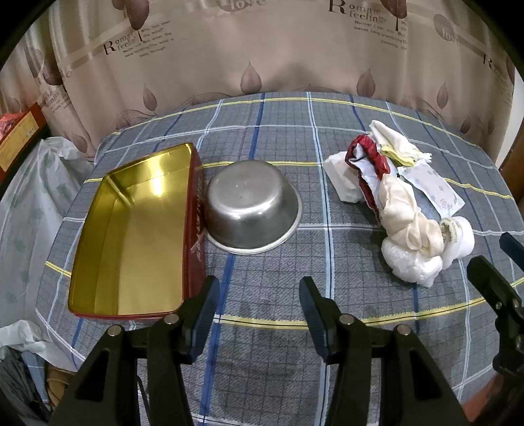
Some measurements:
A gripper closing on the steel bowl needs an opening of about 11.2 centimeters.
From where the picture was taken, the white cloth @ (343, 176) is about 22.4 centimeters away.
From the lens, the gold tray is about 22.4 centimeters away.
